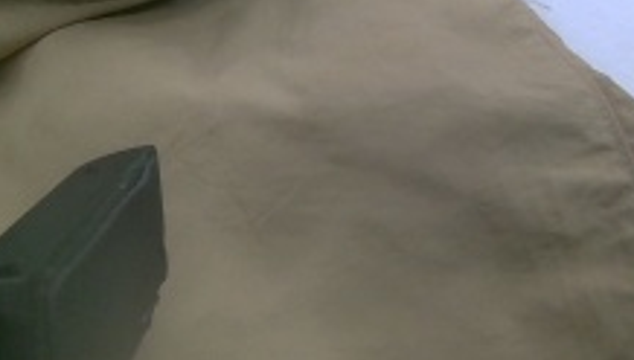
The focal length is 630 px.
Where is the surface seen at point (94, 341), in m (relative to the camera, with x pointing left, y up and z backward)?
(0.024, -0.018, -0.072)

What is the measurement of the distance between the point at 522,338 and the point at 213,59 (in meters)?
0.105

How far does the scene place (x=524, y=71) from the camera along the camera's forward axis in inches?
5.46

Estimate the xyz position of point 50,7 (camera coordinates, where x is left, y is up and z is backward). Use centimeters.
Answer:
(7.9, 5.2, -18.9)

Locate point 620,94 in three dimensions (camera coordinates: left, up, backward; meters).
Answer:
(-0.064, 0.018, -0.129)

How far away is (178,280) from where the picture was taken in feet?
0.482

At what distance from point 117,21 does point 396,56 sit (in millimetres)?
89

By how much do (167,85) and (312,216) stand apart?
2.19 inches

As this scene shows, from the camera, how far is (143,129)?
0.533ft

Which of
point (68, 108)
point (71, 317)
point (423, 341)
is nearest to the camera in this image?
point (71, 317)

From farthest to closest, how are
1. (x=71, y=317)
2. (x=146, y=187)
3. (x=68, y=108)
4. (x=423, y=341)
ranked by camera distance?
(x=68, y=108) → (x=423, y=341) → (x=146, y=187) → (x=71, y=317)

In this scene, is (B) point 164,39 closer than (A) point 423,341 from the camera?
No

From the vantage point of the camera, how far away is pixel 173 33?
0.182 metres

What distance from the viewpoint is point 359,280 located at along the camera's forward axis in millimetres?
136

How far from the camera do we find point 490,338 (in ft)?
0.406

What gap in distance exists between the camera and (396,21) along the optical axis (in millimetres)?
156

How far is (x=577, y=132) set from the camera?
12.9 cm

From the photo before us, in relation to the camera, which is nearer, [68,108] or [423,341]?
[423,341]

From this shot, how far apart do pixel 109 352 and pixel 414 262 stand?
7.3 centimetres

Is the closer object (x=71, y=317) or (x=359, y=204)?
(x=71, y=317)

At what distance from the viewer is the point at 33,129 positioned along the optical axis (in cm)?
17.4
